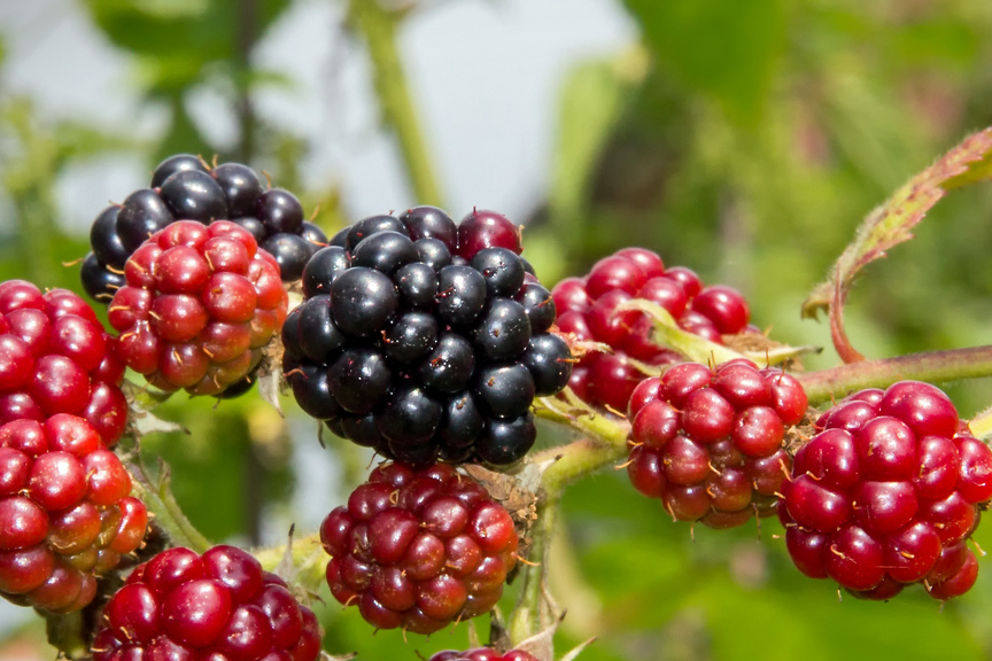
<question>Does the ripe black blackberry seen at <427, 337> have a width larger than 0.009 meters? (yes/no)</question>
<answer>Yes</answer>
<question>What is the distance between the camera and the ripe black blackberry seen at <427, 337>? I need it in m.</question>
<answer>0.110 meters</answer>
